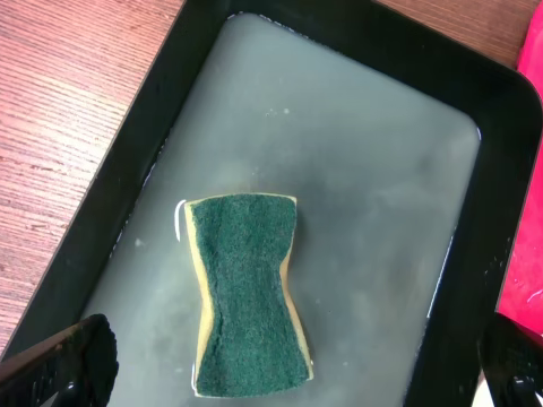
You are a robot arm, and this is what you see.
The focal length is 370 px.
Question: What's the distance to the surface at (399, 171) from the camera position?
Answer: 20.9 cm

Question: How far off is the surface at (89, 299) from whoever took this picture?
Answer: 18.2 cm

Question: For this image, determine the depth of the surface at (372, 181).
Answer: 20.7 cm

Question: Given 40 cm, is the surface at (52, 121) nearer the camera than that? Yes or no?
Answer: yes

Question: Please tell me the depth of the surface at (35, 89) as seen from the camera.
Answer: 19.8 cm

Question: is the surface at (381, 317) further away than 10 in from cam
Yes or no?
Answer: no

